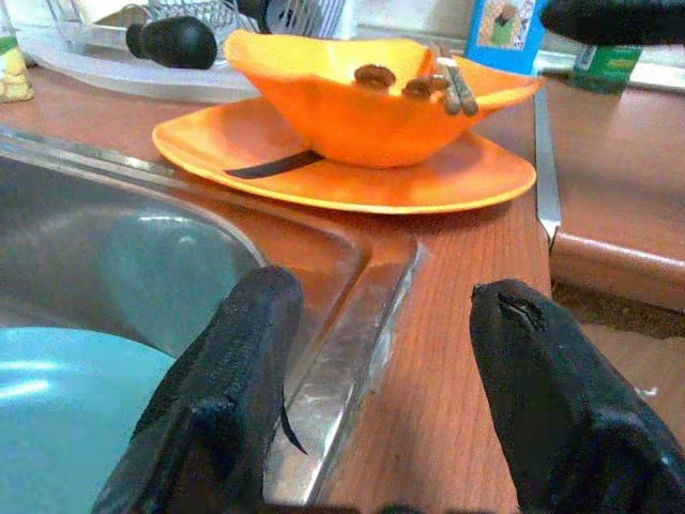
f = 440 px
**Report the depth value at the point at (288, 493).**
0.111 m

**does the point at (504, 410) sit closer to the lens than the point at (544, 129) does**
yes

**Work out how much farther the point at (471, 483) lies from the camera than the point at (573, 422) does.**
0.062 m

